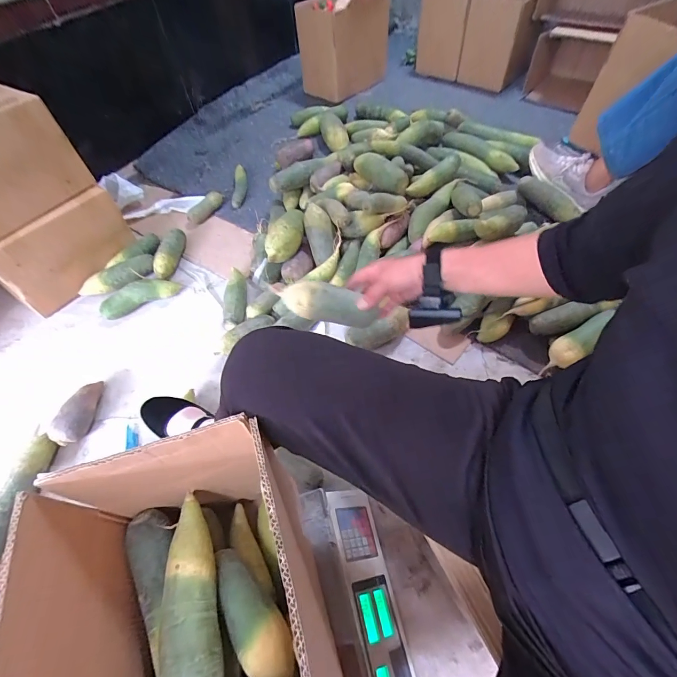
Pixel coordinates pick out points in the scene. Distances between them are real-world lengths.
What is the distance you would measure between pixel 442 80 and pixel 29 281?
5.667 ft

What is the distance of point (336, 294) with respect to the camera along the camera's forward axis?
53.7 centimetres

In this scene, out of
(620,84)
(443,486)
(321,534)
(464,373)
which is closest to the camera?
(443,486)

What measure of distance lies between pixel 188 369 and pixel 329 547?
1.799 feet

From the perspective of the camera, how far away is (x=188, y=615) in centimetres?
35.3

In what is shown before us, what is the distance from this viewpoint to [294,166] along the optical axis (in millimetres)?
1073

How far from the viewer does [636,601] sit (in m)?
0.219

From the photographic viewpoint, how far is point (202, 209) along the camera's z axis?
1.200 metres

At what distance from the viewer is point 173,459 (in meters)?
0.369

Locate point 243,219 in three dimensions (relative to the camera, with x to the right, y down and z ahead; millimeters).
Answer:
(-318, -398, 1197)

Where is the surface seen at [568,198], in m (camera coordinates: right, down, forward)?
(0.649, -0.396, 1.013)

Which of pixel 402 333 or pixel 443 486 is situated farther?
pixel 402 333

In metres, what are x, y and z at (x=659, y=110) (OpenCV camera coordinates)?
(0.709, -0.504, 0.791)

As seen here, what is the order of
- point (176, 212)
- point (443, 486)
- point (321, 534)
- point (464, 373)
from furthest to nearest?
point (176, 212) > point (464, 373) > point (321, 534) > point (443, 486)

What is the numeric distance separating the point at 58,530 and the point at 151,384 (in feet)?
1.779

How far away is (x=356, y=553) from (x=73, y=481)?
1.384 feet

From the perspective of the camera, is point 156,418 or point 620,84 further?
point 620,84

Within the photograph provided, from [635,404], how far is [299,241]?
83.8 cm

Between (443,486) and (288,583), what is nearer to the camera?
(288,583)

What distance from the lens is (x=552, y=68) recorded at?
1.455 metres

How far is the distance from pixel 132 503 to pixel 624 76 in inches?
53.64

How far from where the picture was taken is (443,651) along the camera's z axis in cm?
55.1

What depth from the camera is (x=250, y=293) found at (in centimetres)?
104.8
